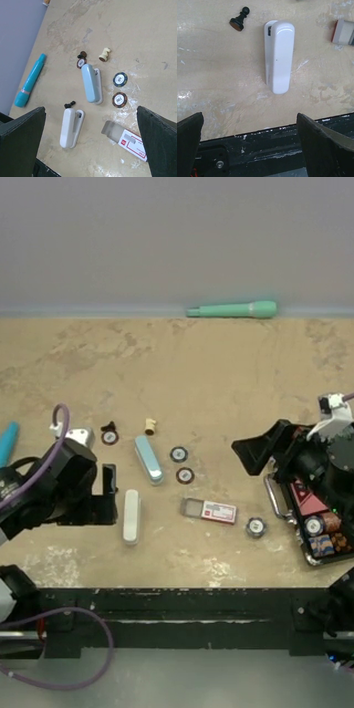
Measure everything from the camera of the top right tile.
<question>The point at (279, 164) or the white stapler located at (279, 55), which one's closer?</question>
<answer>white stapler located at (279, 55)</answer>
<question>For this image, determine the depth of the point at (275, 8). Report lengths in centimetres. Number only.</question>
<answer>23.6</answer>
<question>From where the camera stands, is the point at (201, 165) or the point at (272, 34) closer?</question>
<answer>point at (272, 34)</answer>
